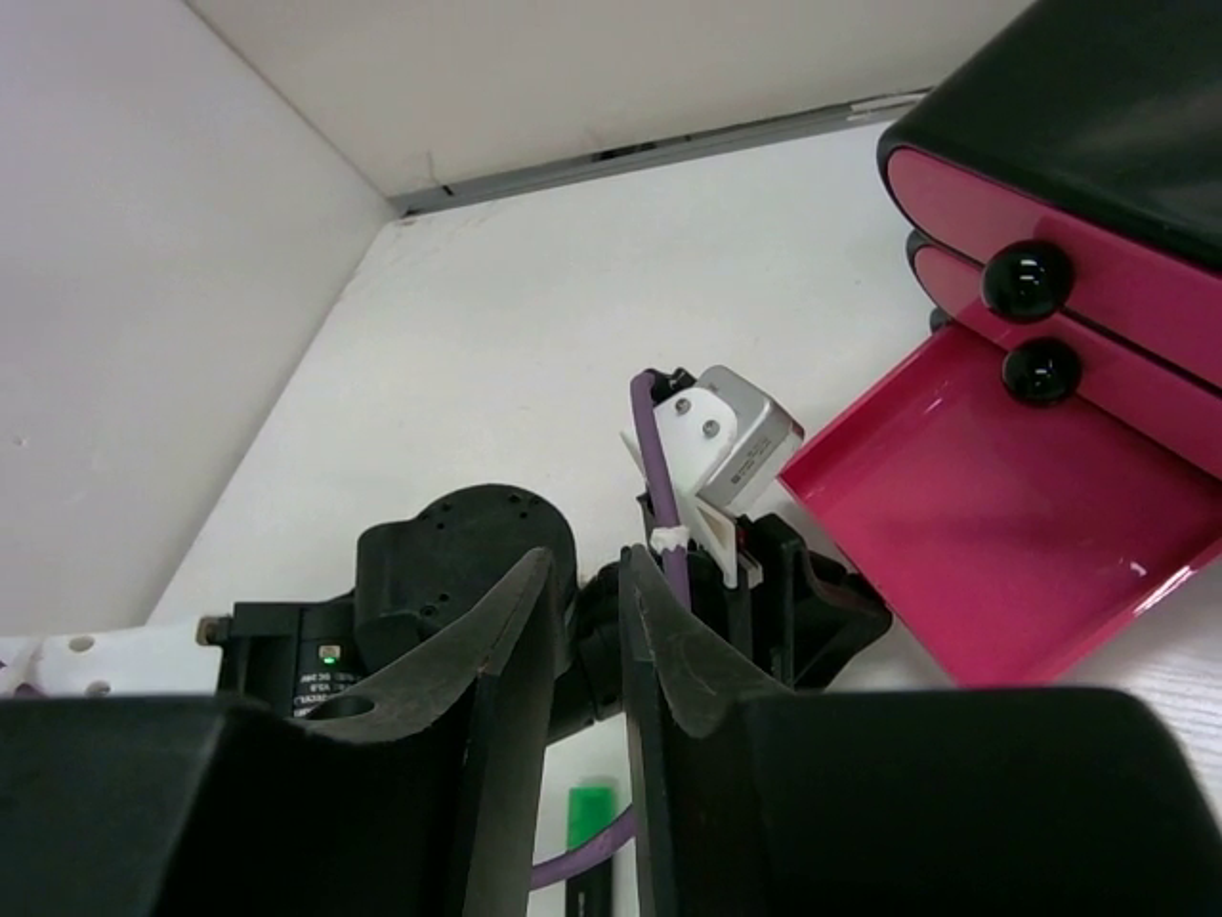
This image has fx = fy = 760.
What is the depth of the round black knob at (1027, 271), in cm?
25.6
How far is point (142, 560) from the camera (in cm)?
78.0
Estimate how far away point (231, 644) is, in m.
0.276
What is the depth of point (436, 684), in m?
0.081
